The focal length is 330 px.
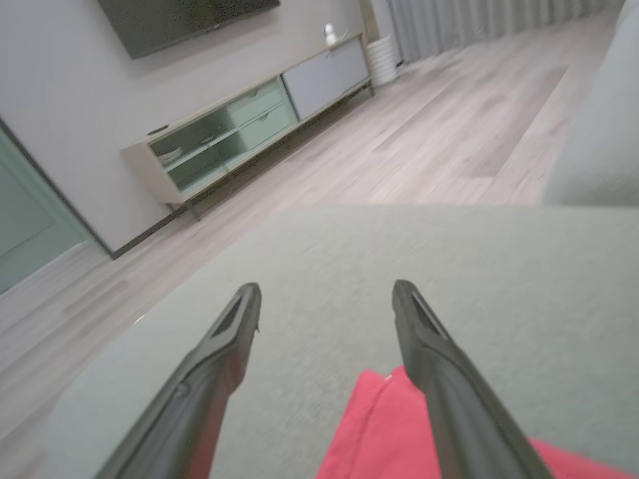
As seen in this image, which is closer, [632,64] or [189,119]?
[632,64]

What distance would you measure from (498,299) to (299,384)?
6.46 inches

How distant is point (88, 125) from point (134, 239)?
0.658 m

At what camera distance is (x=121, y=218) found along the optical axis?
6.377 ft

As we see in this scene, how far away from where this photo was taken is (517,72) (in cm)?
199.9

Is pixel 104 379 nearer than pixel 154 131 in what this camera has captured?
Yes

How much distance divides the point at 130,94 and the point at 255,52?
3.201 feet

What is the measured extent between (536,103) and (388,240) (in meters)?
1.584

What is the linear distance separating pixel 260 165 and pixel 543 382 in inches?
98.51

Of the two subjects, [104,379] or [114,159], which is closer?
[104,379]

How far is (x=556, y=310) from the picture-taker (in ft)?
0.698

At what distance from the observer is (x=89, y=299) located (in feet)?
5.307

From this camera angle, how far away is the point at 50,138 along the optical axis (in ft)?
5.511

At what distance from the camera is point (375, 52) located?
3030mm

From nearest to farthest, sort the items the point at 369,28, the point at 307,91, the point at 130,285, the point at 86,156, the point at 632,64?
the point at 632,64 < the point at 130,285 < the point at 86,156 < the point at 307,91 < the point at 369,28

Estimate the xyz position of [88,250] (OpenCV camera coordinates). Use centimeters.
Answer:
(-172.4, 8.2, 243.3)

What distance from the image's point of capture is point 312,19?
2.811m

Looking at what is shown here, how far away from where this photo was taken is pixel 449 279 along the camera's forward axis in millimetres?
278

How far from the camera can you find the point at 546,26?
2732 mm

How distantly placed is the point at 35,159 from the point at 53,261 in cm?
117.8

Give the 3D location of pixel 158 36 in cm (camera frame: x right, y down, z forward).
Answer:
(-91.9, -115.3, 192.9)

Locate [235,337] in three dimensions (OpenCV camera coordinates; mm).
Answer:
(-22, 26, 84)

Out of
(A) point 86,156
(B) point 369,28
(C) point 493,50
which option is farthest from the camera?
(B) point 369,28
